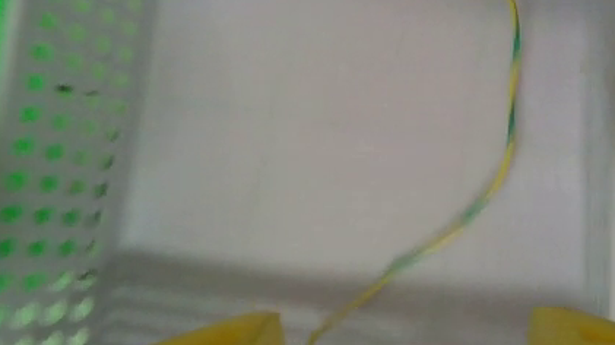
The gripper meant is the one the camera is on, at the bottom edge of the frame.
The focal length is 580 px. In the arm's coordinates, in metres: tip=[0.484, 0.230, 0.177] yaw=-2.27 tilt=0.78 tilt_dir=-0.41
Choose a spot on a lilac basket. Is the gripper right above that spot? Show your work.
Lilac basket: at (364, 60)
Spot straight below the gripper: (506, 307)
Error right in the image ≈ -0.061 m
Error up in the image ≈ 0.117 m
Image right, in the arm's axes = (cos(yaw), sin(yaw)) = (cos(-2.27), sin(-2.27)) = (-0.644, -0.765)
Image up, in the arm's axes = (-sin(yaw), cos(yaw)) = (0.765, -0.644)
Move = error right × image right + error up × image up = -0.061 × (-0.644, -0.765) + 0.117 × (0.765, -0.644) = (0.129, -0.029) m
New position = tip + move = (0.484, 0.230) + (0.129, -0.029) = (0.613, 0.201) m
Distance to move = √(0.129² + (-0.029)²) = 0.132 m
Lined up (within 0.02 m)? 0.132 ≥ 0.02, so no
